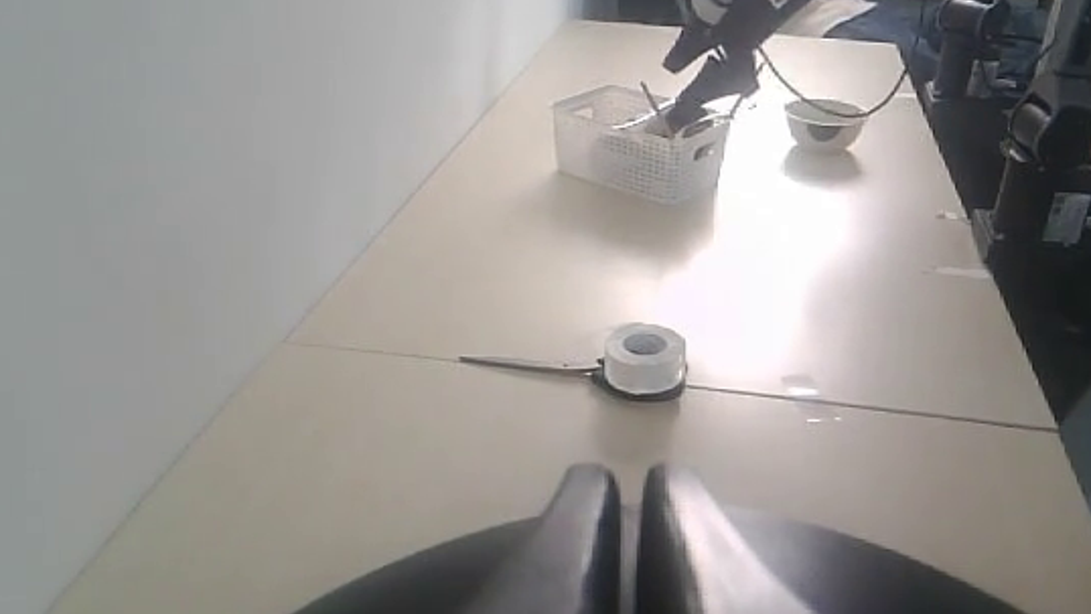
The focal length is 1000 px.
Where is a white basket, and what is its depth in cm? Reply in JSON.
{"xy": [639, 142], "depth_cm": 105.2}
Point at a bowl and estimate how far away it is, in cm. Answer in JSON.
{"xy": [826, 120], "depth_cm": 124.1}
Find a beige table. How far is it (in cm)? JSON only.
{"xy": [402, 456], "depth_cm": 64.5}
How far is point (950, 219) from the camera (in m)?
1.068
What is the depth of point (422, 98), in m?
1.000
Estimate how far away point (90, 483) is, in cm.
53.8
